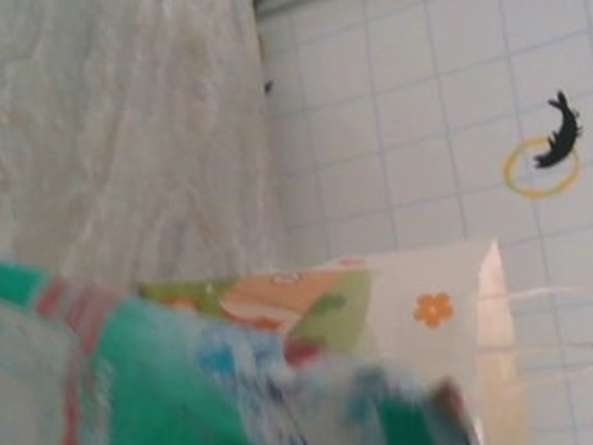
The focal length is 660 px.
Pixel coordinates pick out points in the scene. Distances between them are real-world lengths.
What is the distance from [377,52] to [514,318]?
0.364 metres

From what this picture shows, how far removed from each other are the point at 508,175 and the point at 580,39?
0.535 ft

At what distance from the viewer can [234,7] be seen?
0.790 meters

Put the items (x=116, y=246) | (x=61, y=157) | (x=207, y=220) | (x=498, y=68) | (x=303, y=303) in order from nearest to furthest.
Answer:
(x=303, y=303)
(x=61, y=157)
(x=116, y=246)
(x=207, y=220)
(x=498, y=68)

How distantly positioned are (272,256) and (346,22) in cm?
32.1

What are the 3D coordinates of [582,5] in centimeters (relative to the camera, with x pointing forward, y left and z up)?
(74.1, -31.2, 23.5)

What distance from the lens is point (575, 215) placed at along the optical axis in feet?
2.384

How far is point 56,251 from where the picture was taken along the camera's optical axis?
0.459 m

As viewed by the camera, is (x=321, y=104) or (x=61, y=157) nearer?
(x=61, y=157)

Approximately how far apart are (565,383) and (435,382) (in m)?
0.396

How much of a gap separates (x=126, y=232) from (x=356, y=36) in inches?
17.82

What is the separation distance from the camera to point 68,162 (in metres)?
0.489

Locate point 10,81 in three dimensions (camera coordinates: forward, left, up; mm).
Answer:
(455, 194, 95)

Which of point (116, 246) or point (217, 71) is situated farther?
point (217, 71)

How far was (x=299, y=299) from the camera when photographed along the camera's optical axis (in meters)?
0.456

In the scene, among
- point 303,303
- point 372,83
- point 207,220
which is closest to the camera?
point 303,303

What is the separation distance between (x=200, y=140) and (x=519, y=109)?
0.364 metres

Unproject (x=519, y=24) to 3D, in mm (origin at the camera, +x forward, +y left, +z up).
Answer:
(768, -253, 223)

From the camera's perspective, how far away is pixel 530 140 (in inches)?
29.67

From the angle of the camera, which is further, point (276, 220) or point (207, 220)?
point (276, 220)

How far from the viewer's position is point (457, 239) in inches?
30.69

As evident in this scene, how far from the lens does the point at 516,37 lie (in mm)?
768

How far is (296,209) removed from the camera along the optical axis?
87.1 cm
